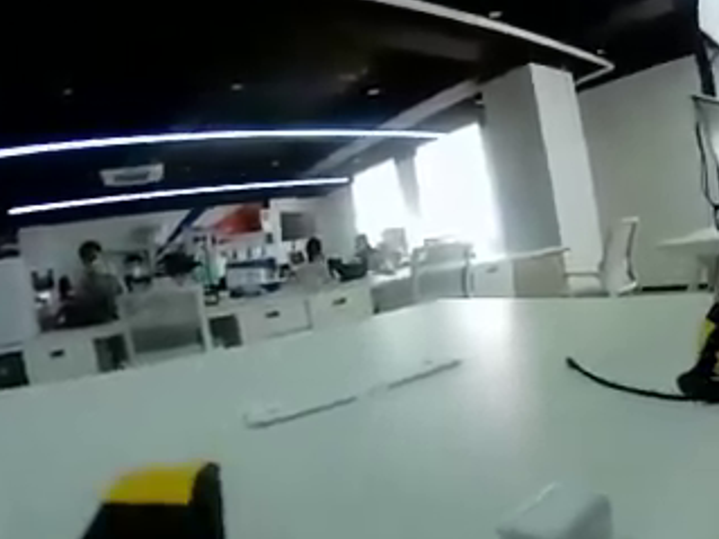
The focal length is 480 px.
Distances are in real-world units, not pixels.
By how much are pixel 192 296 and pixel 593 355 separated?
6.519 ft

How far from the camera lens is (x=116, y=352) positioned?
2.244 m

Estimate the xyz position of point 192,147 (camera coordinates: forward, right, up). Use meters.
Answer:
(5.846, -2.249, 1.517)

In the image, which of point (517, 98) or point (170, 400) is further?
point (517, 98)

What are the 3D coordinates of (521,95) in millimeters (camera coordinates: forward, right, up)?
(4272, 1546, 1722)

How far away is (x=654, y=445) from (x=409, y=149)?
6.765 metres

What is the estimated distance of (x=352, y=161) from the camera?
280.10 inches

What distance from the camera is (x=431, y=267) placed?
2897 millimetres

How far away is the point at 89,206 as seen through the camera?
6.838 metres

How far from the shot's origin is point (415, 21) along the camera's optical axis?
3572 mm

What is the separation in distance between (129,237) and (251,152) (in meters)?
2.557

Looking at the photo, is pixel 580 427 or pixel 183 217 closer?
pixel 580 427

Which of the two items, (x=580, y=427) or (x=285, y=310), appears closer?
(x=580, y=427)

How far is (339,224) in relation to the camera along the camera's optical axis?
7.523 m

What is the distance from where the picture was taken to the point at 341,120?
5.877 metres

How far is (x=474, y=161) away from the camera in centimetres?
604.3

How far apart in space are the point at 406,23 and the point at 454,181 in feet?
9.887

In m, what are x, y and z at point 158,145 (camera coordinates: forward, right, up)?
(5.478, -2.593, 1.466)

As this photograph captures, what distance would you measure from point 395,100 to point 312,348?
4939mm

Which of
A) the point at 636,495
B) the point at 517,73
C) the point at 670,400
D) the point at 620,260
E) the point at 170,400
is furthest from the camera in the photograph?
the point at 517,73

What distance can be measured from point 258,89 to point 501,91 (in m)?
2.538

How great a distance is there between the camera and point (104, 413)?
630 millimetres

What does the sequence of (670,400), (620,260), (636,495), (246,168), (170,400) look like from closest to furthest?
1. (636,495)
2. (670,400)
3. (170,400)
4. (620,260)
5. (246,168)
